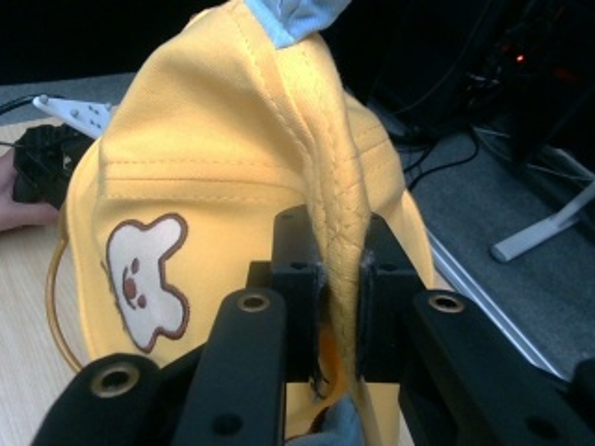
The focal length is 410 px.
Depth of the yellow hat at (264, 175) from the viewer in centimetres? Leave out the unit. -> 12.2
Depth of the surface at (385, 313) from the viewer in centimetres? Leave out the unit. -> 7.9
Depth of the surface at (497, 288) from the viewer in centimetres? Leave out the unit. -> 133.6
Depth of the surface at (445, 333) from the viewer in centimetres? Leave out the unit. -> 6.4
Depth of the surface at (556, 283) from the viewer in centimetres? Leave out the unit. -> 140.6
